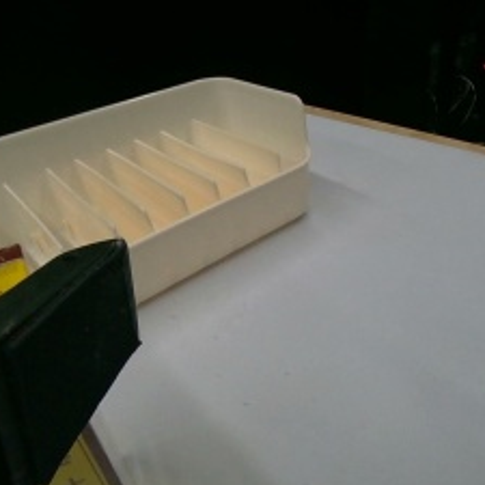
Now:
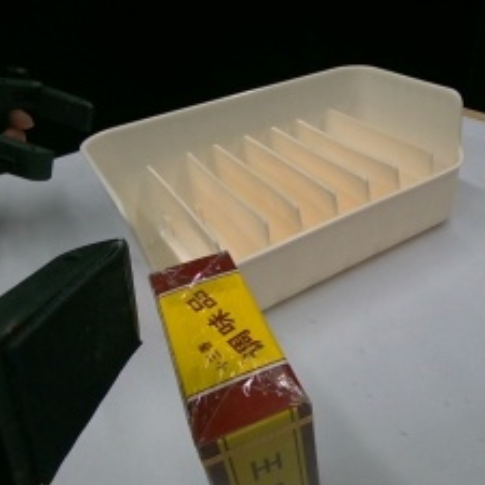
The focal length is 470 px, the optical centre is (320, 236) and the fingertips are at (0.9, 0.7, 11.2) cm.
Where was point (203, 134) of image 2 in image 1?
[62, 150]
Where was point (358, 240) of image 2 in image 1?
[212, 238]
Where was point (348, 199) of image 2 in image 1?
[197, 201]
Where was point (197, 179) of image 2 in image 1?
[59, 195]
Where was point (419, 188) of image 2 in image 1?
[266, 186]
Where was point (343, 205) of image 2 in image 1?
[193, 208]
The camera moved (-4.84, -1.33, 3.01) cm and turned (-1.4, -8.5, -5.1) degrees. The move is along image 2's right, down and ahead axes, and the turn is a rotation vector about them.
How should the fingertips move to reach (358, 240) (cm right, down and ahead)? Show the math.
Match in image 1: (212, 238)
Lens distortion: small
Without the rotation = (212, 238) rotated by (1.4, 8.5, 5.1) degrees = (284, 220)
Shift in x = 284 - 358 = -74 px
Pixels from centre = 284 - 320 = -36 px
Depth = (focal length × move right - pixels from centre × move ahead) / shift = (470 × (-4.84) - (-36) × 3.01) / (-74) = (-2274.8 - (-108.36)) / (-74) = -2166.44 / (-74) = 29.3 cm
Right of the camera = (x - centre x) × depth / focal length = (358 - 320) × 29.3 / 470 = 2.4 cm
Down from the camera = (y - centre y) × depth / focal length = (240 - 236) × 29.3 / 470 = 0.2 cm
From the fingertips = (right, down, depth) - fingertips = (2.4, 0.2, 29.3) - (0.9, 0.7, 11.2) = (1.5, -0.5, 18.1) cm
Between the fingers? no
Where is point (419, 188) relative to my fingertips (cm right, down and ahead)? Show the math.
Match in image 1: (266, 186)
Lens distortion: small
Without the rotation = (266, 186) rotated by (1.4, 8.5, 5.1) degrees = (341, 173)
Shift in x = 341 - 419 = -78 px
Pixels from centre = 341 - 320 = 21 px
Depth = (focal length × move right - pixels from centre × move ahead) / shift = (470 × (-4.84) - 21 × 3.01) / (-78) = (-2274.8 - 63.21) / (-78) = -2338.01 / (-78) = 30.0 cm
Right of the camera = (x - centre x) × depth / focal length = (419 - 320) × 30.0 / 470 = 6.3 cm
Down from the camera = (y - centre y) × depth / focal length = (188 - 236) × 30.0 / 470 = -3.1 cm
From the fingertips = (right, down, depth) - fingertips = (6.3, -3.1, 30.0) - (0.9, 0.7, 11.2) = (5.4, -3.8, 18.8) cm
Between the fingers? no
